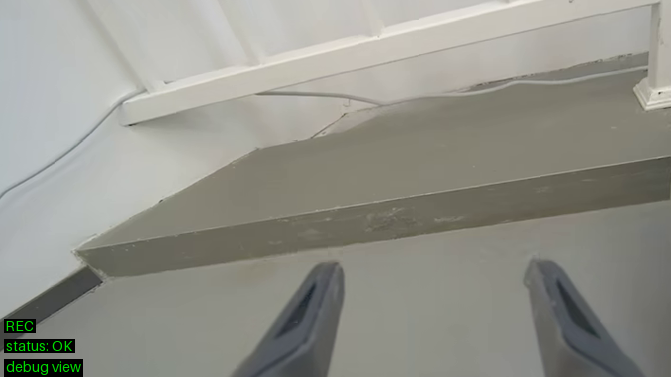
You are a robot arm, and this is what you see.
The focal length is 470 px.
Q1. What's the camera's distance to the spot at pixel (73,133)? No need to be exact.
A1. The photo places the spot at pixel (73,133) at a depth of 84 cm.

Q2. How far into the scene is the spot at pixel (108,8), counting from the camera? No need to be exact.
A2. The camera sees the spot at pixel (108,8) at a depth of 78 cm.

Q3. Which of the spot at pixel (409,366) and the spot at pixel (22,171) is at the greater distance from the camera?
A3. Checking the spot at pixel (409,366) against the spot at pixel (22,171), the farther from the camera turns out to be the spot at pixel (22,171).

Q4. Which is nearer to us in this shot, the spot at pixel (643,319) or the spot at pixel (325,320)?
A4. Comparing how far the spot at pixel (643,319) and the spot at pixel (325,320) are from the camera, the nearer is the spot at pixel (325,320).

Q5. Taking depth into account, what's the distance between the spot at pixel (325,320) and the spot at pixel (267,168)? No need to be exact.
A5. Measured point to point, the spot at pixel (325,320) and the spot at pixel (267,168) are 82 cm apart.

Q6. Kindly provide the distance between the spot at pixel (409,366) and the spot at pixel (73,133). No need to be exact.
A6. Measured point to point, the spot at pixel (409,366) and the spot at pixel (73,133) are 66 cm apart.

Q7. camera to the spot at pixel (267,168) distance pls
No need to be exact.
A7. The range from the camera to the spot at pixel (267,168) is 90 cm.

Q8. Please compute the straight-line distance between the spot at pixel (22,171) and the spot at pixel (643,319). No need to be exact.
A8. A string stretched from the spot at pixel (22,171) to the spot at pixel (643,319) would measure 92 cm.

